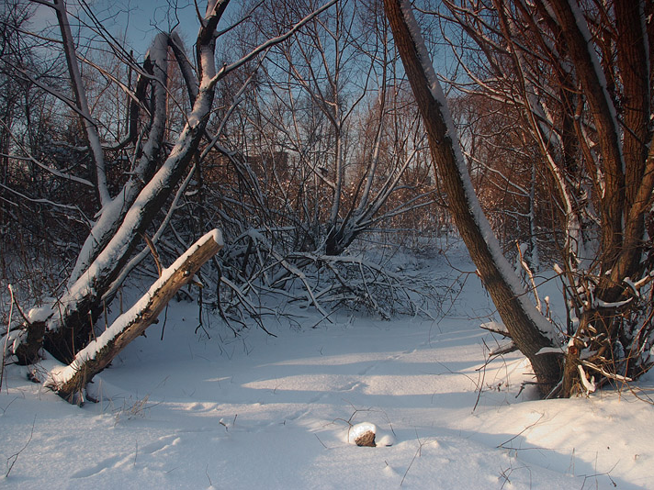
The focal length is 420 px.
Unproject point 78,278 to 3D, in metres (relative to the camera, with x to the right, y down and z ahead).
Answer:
(-2.38, 0.32, 4.02)

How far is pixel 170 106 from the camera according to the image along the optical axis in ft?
28.8

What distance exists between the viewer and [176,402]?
11.6 ft

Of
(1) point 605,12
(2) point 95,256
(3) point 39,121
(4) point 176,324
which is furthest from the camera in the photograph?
(3) point 39,121

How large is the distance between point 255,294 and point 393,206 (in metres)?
11.8

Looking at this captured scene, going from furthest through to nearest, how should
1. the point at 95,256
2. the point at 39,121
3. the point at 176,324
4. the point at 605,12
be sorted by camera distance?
the point at 39,121
the point at 176,324
the point at 95,256
the point at 605,12

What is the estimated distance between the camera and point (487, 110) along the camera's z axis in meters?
7.87

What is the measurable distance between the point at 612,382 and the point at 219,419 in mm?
3119

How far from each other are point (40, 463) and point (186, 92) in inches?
400

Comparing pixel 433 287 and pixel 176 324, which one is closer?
pixel 176 324

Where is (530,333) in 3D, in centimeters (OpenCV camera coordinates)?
(167, 73, 345)

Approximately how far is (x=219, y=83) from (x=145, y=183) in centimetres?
459

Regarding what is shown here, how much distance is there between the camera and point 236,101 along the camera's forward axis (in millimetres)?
4871

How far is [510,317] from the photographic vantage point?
11.4ft

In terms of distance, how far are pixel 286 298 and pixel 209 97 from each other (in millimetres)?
4247

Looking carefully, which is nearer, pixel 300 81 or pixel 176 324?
pixel 176 324

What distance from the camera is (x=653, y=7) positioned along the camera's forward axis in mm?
3054

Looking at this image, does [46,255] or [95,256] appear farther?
[46,255]

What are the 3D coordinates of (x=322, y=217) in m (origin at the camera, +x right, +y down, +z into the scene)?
(-0.10, -0.69, 10.71)

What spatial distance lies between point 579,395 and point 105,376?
13.9 ft

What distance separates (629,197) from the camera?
3.17m

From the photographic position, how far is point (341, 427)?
9.77 feet

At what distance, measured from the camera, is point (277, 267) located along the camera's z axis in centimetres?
780
